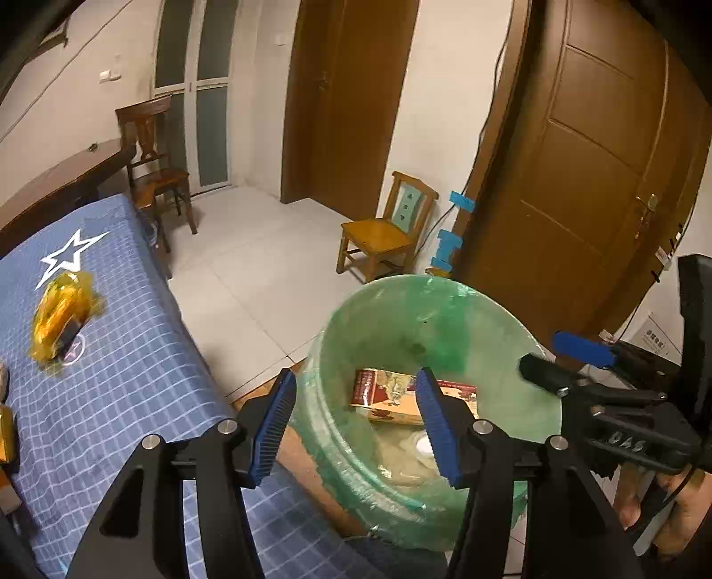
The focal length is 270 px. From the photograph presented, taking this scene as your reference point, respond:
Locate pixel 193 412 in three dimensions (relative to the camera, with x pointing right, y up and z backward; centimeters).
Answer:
(-10.6, -7.1, -14.4)

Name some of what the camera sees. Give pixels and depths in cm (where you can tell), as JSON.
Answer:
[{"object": "table", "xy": [134, 356], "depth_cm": 15.6}, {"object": "yellow wrapper", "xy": [62, 312]}]

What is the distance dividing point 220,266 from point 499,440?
4.799 feet

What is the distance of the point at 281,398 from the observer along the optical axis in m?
0.095

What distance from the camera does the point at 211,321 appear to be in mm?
1047

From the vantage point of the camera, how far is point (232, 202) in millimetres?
1838

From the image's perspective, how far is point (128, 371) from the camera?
147mm

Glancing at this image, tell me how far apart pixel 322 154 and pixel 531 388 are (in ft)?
6.134

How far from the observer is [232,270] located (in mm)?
1290

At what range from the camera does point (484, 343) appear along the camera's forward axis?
267 mm

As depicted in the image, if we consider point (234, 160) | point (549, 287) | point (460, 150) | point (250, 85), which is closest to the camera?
point (460, 150)

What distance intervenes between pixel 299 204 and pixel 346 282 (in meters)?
0.930

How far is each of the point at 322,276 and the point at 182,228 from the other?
1.083 meters

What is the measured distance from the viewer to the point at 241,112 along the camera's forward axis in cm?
164.3

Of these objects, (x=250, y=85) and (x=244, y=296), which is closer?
(x=244, y=296)

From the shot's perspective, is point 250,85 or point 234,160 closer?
point 250,85

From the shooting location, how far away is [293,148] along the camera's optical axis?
63.92 inches

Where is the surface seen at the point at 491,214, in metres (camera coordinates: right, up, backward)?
(0.651, 0.424, -1.144)
